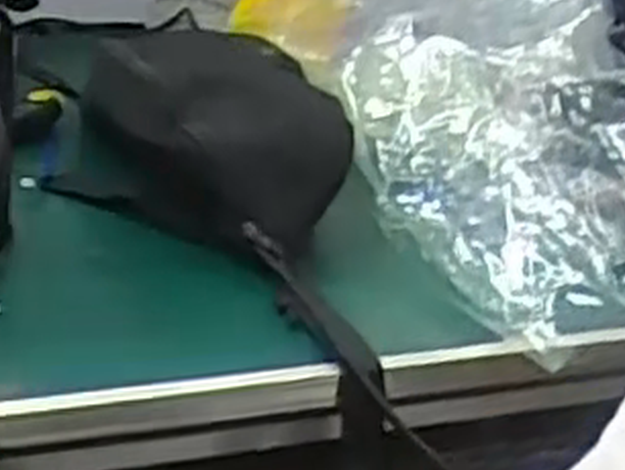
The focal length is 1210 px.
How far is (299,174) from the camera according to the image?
2.389 ft

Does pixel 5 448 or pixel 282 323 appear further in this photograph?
pixel 282 323

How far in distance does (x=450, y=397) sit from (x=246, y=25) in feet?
1.347

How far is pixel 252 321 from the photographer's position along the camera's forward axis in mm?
668

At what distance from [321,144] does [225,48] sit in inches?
3.77

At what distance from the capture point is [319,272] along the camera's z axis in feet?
2.284

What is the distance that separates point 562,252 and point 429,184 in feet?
0.283

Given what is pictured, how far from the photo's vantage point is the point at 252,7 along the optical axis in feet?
3.142

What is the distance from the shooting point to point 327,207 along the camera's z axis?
28.56 inches

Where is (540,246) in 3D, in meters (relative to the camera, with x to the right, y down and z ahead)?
(0.131, 0.006, 0.711)

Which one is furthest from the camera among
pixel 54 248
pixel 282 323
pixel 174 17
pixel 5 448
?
pixel 174 17

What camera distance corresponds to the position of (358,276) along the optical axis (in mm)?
697

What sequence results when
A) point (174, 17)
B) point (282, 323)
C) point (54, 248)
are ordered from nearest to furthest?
1. point (282, 323)
2. point (54, 248)
3. point (174, 17)

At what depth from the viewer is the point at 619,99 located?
0.753 metres

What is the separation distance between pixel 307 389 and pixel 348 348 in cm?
3.6

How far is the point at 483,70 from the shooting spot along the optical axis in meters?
0.768

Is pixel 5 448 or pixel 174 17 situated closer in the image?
pixel 5 448

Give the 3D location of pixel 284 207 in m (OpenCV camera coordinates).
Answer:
(-0.016, -0.016, 0.715)

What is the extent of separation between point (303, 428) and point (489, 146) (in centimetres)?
21.7

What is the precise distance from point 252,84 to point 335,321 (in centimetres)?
18.6

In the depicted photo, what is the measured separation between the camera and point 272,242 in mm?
702

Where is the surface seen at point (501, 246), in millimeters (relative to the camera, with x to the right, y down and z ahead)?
(110, 6, 715)

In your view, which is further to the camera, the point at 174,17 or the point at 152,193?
the point at 174,17
